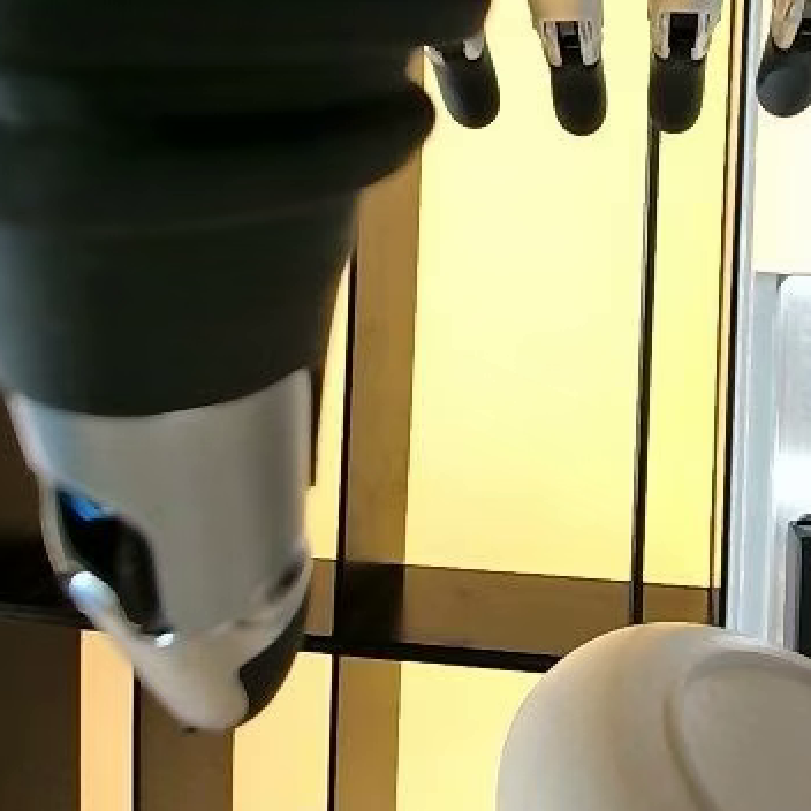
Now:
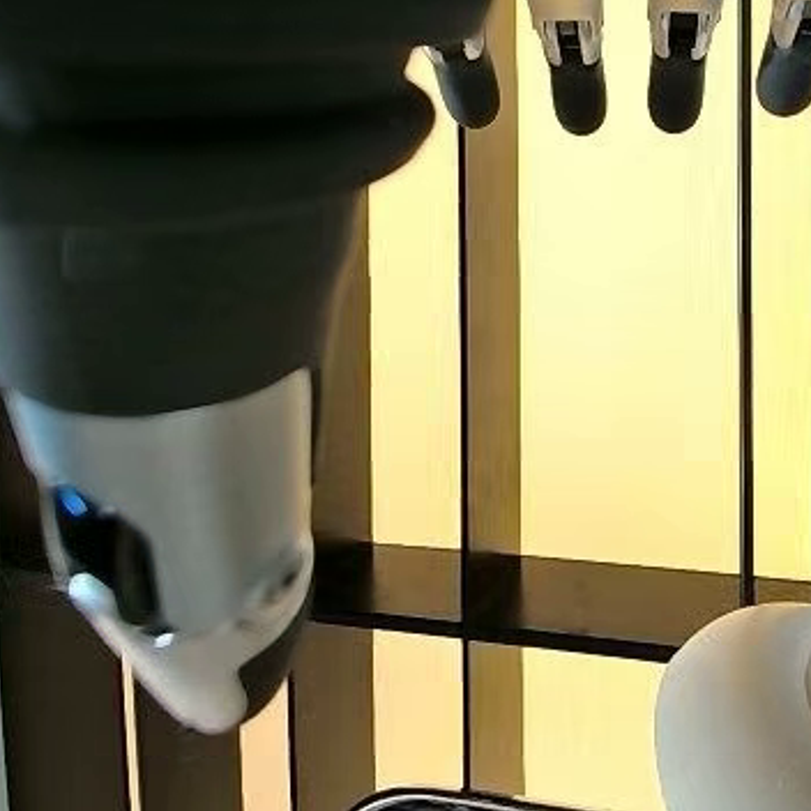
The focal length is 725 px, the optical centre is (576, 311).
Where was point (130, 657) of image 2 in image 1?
on the gripper
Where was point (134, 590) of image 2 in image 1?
on the gripper
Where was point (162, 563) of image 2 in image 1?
on the gripper
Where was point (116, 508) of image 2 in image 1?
on the gripper
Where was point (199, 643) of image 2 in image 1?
on the gripper
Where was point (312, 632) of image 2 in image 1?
hidden
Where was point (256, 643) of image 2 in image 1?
on the gripper
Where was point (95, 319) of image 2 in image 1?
on the gripper
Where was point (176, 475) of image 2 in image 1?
on the gripper
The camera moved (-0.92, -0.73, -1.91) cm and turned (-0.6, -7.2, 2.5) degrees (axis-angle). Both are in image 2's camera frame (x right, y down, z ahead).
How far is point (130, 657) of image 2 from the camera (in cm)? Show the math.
Match in image 1: it moves with the camera, so can't triangulate
Depth: about 7.4 cm
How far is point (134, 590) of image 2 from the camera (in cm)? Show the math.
Match in image 1: it moves with the camera, so can't triangulate
Depth: about 6.8 cm
